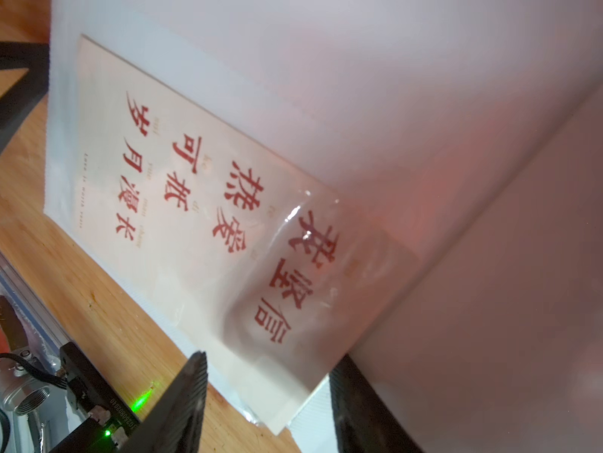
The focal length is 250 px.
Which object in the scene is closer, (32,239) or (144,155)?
(144,155)

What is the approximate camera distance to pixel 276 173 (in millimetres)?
74

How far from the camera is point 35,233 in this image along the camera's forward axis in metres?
0.205

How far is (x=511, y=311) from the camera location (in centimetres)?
7.2

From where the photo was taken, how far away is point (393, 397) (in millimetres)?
90

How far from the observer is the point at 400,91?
0.202 ft

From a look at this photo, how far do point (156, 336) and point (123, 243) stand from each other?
74mm

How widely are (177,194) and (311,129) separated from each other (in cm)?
5.7

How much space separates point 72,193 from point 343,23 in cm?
15.9

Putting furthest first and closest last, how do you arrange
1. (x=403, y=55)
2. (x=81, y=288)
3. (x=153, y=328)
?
(x=81, y=288) > (x=153, y=328) > (x=403, y=55)

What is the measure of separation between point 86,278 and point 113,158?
14.0 centimetres

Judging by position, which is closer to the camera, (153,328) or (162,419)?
(162,419)

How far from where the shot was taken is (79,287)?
195mm

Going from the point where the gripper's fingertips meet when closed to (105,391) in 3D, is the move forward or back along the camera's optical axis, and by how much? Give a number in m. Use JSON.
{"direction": "forward", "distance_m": 0.128}

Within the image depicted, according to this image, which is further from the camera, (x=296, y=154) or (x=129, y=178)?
(x=129, y=178)

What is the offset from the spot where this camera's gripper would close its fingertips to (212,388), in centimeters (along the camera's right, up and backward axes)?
(-4.3, -4.3, -5.4)

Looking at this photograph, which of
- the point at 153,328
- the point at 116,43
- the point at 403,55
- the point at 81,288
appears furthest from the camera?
the point at 81,288

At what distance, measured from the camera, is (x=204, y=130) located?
7.9 cm

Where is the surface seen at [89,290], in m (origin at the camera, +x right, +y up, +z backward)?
(-0.174, -0.049, -0.188)

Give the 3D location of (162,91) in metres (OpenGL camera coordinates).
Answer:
(-0.048, 0.043, -0.081)

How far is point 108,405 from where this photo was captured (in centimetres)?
21.9

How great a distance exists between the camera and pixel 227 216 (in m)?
0.086

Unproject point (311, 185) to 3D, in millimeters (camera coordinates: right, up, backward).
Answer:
(2, 11, -72)

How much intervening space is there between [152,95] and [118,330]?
183 mm

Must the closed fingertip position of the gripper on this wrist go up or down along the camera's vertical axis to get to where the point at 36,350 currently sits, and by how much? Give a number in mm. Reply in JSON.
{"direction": "down", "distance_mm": 95}

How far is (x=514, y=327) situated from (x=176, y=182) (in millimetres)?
111

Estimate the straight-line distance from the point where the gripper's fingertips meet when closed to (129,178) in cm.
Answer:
9.3
